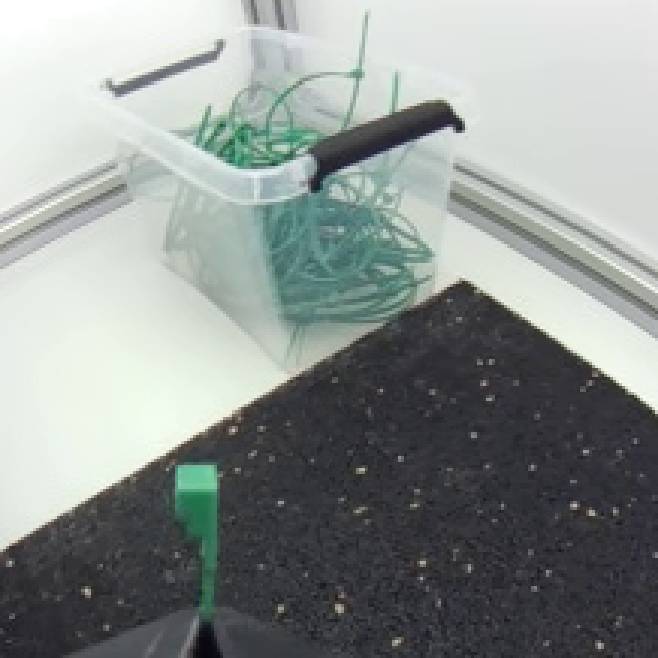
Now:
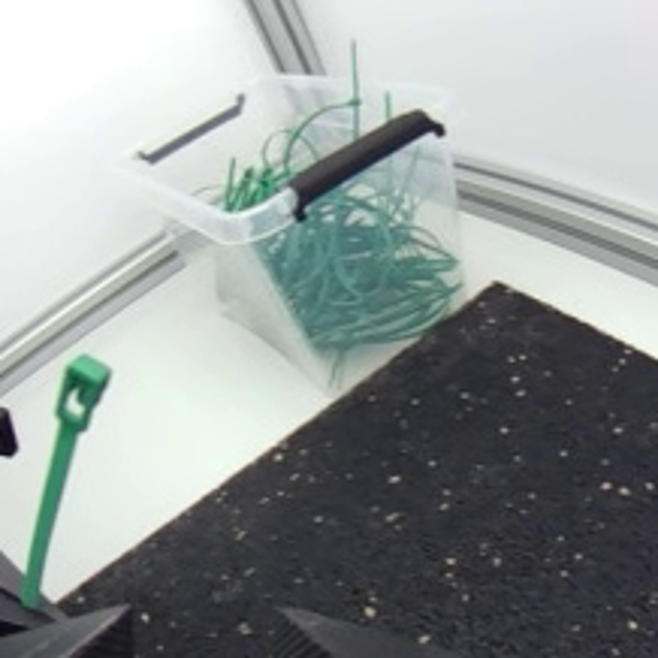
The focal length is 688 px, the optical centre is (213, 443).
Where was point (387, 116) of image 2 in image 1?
[398, 97]
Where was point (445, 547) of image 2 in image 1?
[415, 549]
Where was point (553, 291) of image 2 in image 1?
[521, 300]
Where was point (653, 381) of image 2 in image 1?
[618, 408]
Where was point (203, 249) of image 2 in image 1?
[163, 191]
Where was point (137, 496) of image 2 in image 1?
[68, 453]
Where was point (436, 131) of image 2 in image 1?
[455, 125]
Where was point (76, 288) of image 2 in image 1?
[2, 214]
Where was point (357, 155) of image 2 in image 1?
[376, 135]
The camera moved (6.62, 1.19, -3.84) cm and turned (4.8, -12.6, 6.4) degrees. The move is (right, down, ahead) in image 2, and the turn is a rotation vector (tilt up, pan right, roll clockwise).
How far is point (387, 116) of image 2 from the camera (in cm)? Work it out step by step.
In image 1: (398, 97)
Lens distortion: too large to triangulate
Depth: about 44.4 cm
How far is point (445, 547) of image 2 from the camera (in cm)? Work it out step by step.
In image 1: (415, 549)
Lens distortion: too large to triangulate
Depth: about 36.3 cm
